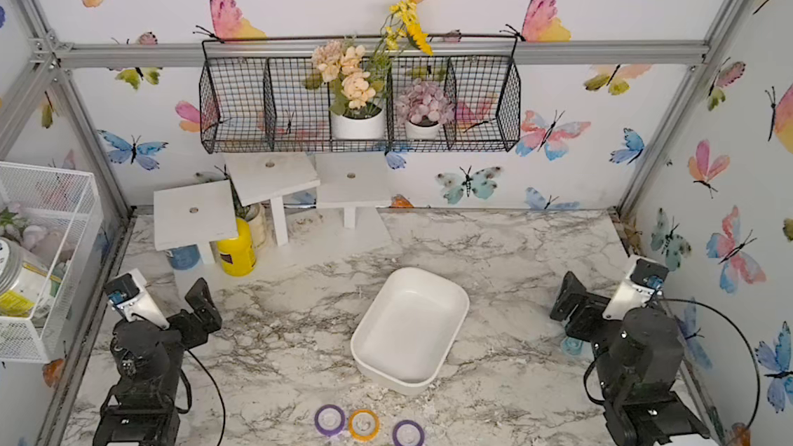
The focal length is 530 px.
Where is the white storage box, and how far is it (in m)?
(407, 336), 1.024 m
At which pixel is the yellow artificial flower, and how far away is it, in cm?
(409, 24), 82.8 cm
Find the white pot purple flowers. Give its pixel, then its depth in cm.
(425, 106), 88.9 cm
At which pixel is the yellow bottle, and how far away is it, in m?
(236, 257), 1.040 m
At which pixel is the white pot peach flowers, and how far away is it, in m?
(354, 77), 0.822 m
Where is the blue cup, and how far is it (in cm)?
(186, 257), 107.7 cm
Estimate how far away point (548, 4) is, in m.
0.918
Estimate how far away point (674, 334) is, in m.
0.592
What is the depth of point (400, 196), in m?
1.250
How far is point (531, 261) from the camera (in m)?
1.148
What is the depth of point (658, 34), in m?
0.949
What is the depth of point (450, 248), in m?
1.170
